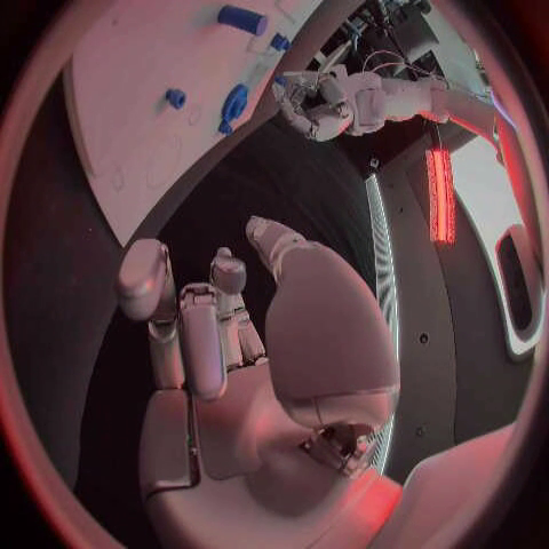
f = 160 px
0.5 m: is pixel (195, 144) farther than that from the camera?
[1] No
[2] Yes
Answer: 1
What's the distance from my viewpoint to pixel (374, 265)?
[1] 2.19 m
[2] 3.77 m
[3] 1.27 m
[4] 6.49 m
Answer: 1
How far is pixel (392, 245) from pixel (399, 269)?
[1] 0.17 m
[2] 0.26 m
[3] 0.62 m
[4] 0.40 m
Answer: 4
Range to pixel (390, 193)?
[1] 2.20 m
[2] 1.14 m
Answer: 1
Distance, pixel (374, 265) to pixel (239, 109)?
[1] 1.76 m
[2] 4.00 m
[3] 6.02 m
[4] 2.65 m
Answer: 4
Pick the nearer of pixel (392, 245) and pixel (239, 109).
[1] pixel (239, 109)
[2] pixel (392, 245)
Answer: 1
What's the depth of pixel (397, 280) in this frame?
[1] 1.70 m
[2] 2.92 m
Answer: 1
